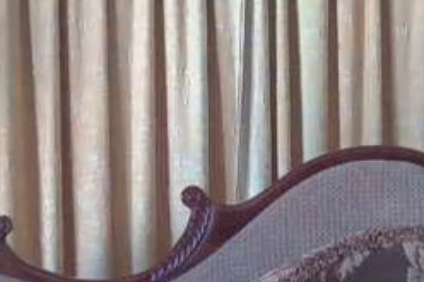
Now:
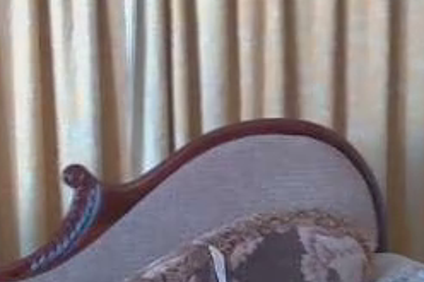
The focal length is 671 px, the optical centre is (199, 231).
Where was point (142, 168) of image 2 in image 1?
[249, 194]
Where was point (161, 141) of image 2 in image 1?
[265, 169]
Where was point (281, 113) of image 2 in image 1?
[380, 143]
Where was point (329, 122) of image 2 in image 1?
out of view
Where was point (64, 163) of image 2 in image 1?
[177, 188]
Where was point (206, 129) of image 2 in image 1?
[308, 158]
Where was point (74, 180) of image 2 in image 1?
[191, 200]
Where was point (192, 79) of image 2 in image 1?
[294, 113]
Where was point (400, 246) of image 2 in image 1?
out of view
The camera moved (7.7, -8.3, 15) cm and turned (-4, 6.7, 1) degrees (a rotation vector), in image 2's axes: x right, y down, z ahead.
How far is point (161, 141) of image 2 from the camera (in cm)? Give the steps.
In image 1: (265, 169)
Lens distortion: small
Without the rotation = (265, 169) rotated by (4, -6.7, -1) degrees = (185, 121)
Disparity in x = 185 - 161 = 24 px
Pixels from centre = 185 - 199 = -14 px
Depth = (focal length * move right - pixels from centre * move ahead) / disparity = (671 * 7.7 - (-14) * 15) / 24 = (5166.7 - (-210)) / 24 = 5376.7 / 24 = 224.0 cm
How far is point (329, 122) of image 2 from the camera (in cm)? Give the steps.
In image 1: out of view, so can't triangulate
Depth ~ 231.5 cm
